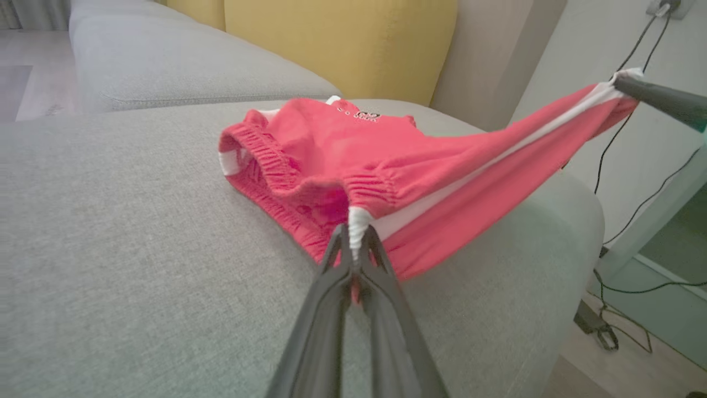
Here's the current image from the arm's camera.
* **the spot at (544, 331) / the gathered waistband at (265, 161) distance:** 23.4 centimeters.
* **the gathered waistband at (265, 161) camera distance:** 17.5 centimeters.
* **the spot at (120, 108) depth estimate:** 44.4 centimeters.
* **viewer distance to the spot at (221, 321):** 13.5 centimeters.
